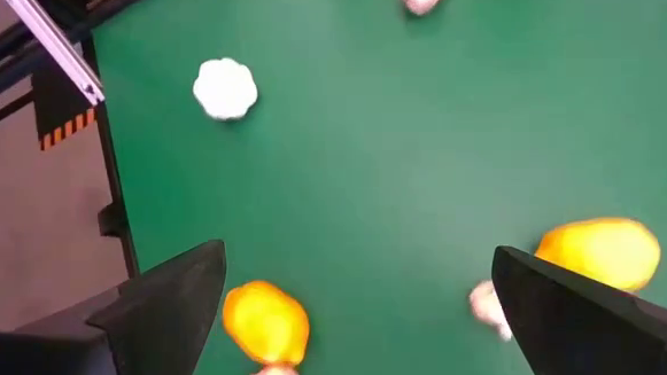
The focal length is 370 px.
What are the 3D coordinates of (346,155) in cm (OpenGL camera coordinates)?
(1.1, 2.9, -34.3)

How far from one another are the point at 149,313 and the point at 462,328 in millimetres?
264

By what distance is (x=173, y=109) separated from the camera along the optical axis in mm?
414

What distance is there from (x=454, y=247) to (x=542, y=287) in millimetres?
218

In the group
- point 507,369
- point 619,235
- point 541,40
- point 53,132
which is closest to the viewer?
point 619,235

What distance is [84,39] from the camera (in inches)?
19.25

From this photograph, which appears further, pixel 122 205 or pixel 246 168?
pixel 122 205

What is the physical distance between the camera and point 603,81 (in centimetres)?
30.1

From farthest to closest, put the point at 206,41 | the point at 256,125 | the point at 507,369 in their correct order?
1. the point at 206,41
2. the point at 256,125
3. the point at 507,369

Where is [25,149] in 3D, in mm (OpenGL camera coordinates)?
(-1452, 179, -1719)

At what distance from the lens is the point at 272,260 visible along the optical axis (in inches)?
13.18

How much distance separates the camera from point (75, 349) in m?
0.049

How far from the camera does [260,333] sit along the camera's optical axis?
0.893ft

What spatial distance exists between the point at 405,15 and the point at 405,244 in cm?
22.3

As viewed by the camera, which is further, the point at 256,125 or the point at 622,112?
the point at 256,125

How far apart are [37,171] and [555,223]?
6.714ft

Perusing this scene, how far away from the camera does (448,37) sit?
348mm

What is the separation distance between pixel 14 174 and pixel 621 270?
222.4 centimetres

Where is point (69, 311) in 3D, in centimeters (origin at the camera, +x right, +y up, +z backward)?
(-4.6, -2.2, -6.3)

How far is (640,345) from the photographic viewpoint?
63mm

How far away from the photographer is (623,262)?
0.229 m

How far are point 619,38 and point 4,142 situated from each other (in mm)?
2362

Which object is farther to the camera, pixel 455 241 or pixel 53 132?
pixel 53 132
